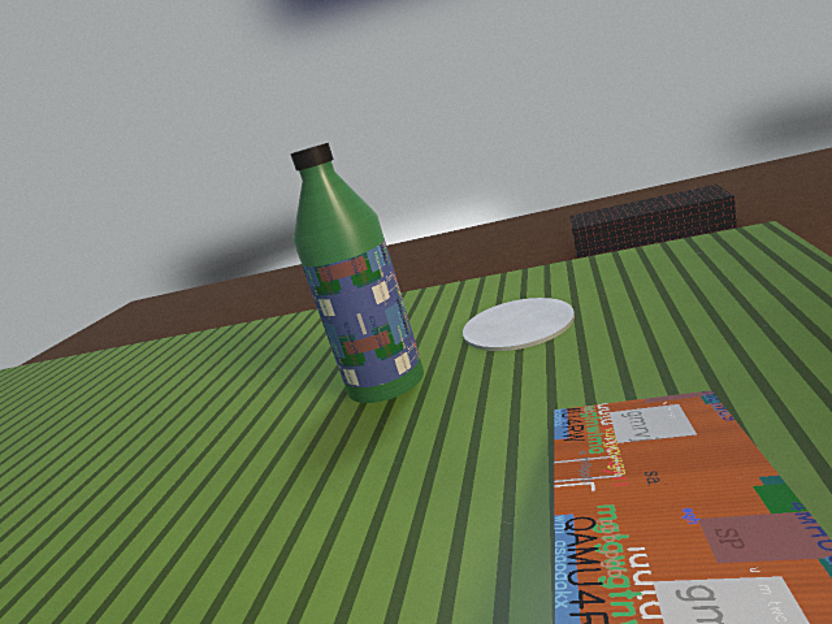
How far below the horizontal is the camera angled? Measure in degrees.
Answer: 20°
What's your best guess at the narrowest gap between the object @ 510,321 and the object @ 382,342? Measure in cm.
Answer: 5.0 cm
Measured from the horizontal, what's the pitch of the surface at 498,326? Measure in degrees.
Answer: 0°
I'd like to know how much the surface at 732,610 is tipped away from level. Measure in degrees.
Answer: 12°
